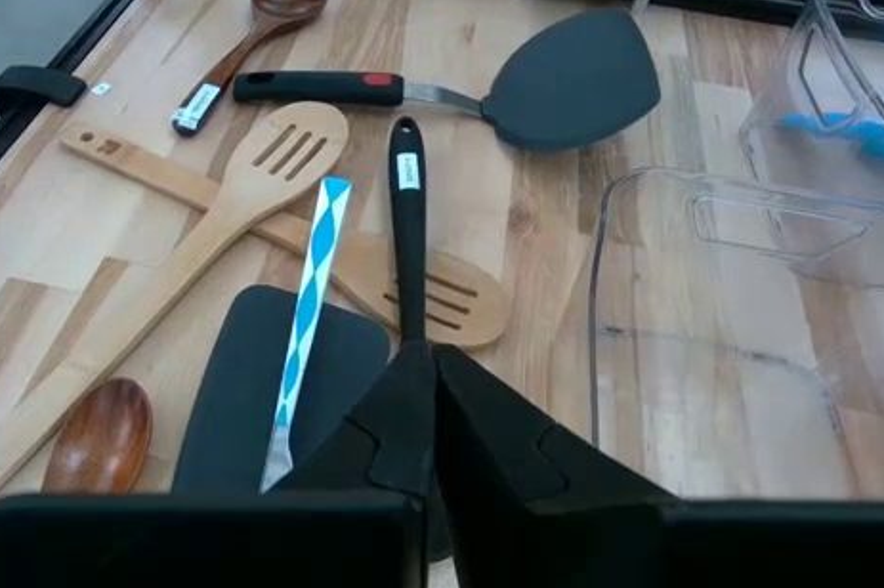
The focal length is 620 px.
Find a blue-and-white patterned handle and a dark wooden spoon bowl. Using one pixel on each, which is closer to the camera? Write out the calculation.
Blue-and-white patterned handle: at (336, 186), depth ≈ 30.2 cm
Dark wooden spoon bowl: at (102, 443), depth ≈ 27.1 cm
Compare the depths: 27.1 < 30.2
Closer: dark wooden spoon bowl
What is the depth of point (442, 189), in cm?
39.8
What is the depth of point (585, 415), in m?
0.31
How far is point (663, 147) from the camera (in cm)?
43.6
